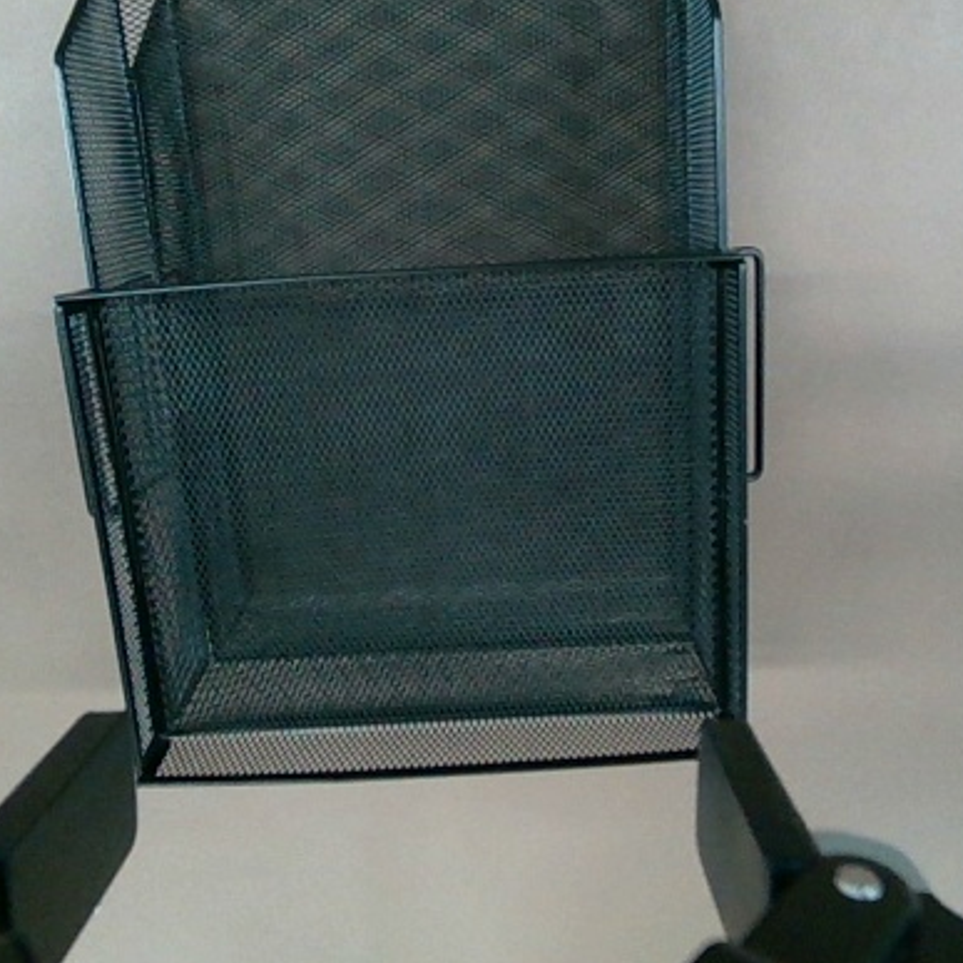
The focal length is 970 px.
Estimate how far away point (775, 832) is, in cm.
11.6
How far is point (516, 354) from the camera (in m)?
0.495
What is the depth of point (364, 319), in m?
0.492
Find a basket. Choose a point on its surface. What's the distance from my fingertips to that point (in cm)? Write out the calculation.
Where the fingertips would meet: at (425, 742), depth: about 16.4 cm
Basket: at (419, 513), depth: about 51.4 cm
Forward = object depth - fingertip depth = 51.4 - 16.4 = 35.0 cm
Right of the fingertips: about -2.6 cm
Down from the fingertips: about 0.5 cm
Distance = sqrt(forward^2 + right^2 + down^2) = sqrt(35.0^2 + (-2.6)^2 + 0.5^2) = 35.1 cm
